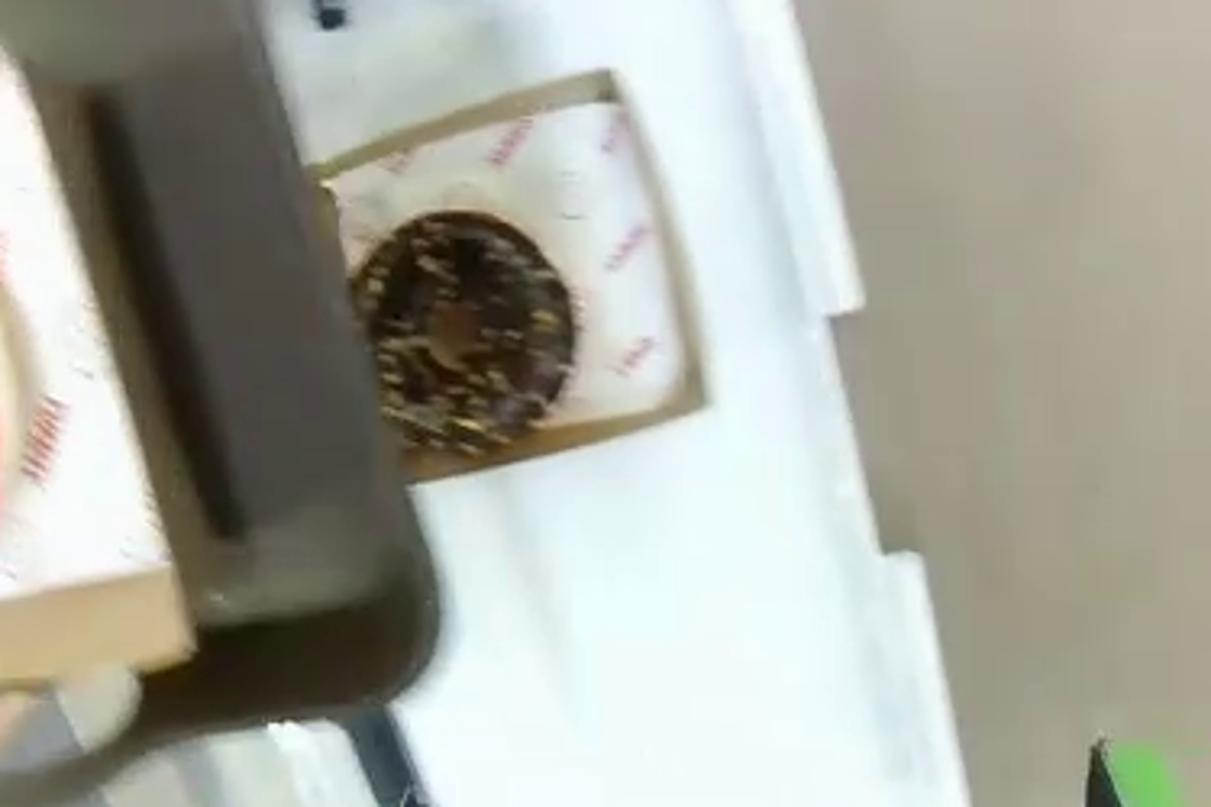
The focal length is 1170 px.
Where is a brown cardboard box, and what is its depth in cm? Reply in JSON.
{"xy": [127, 621], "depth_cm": 23.2}
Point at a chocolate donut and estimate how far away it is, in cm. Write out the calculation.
Position in the image: (463, 301)
Edge pixels: (444, 214), (500, 446)
Span in the image = sqrt((500 - 444)**2 + (446 - 214)**2) = 239 px
True span ~ 9.0 cm
Depth = focal length * true span / span in the image = 1170 * 9.0 / 239 = 44.1 cm
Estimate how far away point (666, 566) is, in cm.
48.1
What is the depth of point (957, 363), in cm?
44.0
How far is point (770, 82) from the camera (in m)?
0.394
